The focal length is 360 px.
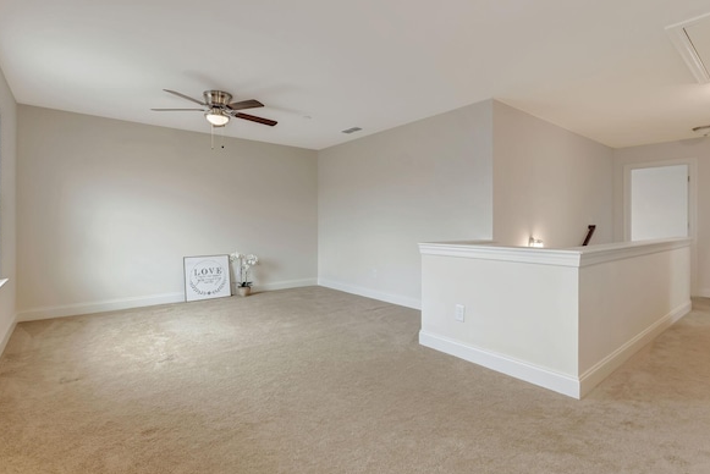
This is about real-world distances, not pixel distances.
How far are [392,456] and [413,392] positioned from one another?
0.70 m

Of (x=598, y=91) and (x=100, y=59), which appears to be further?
(x=598, y=91)

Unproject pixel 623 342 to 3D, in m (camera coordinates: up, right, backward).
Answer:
(-0.87, 2.21, -2.98)

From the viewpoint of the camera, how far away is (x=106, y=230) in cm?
479

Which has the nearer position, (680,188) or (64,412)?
(64,412)

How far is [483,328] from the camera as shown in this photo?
2.95m

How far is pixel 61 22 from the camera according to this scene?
8.31ft

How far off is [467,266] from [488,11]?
6.11 feet

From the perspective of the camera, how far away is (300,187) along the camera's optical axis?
21.5ft

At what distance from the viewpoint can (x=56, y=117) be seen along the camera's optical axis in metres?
4.46

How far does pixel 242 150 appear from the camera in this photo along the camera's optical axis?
5903 mm

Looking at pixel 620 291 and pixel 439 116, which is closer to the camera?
pixel 620 291

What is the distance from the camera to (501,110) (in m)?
4.10

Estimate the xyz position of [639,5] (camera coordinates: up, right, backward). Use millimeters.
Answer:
(1468, 1805, -2258)

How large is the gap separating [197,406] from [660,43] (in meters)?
4.23

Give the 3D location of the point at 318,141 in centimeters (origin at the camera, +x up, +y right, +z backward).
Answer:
(162, -61, -606)

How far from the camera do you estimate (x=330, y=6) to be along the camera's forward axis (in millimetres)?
2304

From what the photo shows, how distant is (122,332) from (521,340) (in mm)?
3881

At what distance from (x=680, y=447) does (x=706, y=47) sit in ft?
9.39

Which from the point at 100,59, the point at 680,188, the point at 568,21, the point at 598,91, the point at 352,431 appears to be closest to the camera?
the point at 352,431

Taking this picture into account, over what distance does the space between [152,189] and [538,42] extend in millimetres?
4945

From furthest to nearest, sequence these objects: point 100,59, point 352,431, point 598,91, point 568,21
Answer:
point 598,91 → point 100,59 → point 568,21 → point 352,431

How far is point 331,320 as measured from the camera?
4307 mm
